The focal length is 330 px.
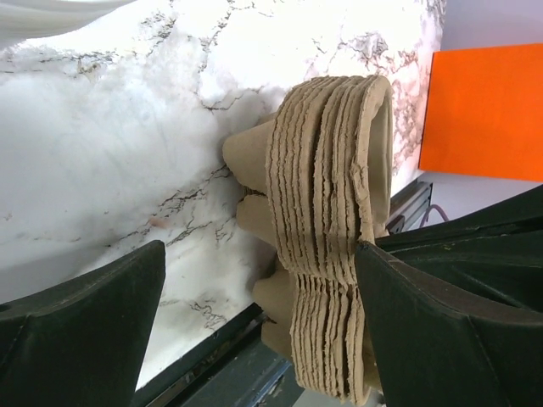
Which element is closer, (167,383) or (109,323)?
(109,323)

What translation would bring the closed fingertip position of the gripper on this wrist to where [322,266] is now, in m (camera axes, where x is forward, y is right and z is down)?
(0.017, 0.031, 0.011)

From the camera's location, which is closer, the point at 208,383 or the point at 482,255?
the point at 482,255

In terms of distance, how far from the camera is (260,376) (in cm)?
29.3

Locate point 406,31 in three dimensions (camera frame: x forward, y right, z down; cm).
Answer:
(44.4, 18.0, -23.7)

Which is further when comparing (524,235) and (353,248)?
(353,248)

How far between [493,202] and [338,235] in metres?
0.672

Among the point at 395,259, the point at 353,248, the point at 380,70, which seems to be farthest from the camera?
the point at 380,70

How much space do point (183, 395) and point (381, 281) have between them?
6.88 inches

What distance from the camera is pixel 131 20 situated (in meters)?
0.142

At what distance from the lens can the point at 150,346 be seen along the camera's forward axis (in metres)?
0.185

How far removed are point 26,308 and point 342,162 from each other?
11.7 centimetres

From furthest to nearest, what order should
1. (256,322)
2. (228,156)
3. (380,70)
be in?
(380,70), (256,322), (228,156)

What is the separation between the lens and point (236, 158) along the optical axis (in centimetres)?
19.1

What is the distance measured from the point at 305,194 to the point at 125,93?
0.302 ft

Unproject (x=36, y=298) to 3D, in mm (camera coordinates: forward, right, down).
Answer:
(85, -62, 23)

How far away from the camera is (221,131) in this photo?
0.199m

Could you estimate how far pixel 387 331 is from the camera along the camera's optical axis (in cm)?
11.0

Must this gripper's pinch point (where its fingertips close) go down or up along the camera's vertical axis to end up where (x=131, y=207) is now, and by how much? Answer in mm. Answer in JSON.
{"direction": "up", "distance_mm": 19}

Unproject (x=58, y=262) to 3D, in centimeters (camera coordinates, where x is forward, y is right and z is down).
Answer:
(13.7, -9.0, 2.3)

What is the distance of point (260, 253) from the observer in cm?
25.7

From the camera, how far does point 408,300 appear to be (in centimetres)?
9.2

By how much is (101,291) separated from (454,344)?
0.091 meters

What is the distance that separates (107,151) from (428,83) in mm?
599

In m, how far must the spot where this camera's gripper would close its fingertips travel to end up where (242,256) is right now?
0.093

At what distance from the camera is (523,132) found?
0.523m

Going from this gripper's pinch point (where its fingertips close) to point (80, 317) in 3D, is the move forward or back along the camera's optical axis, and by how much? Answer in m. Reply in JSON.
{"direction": "back", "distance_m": 0.065}
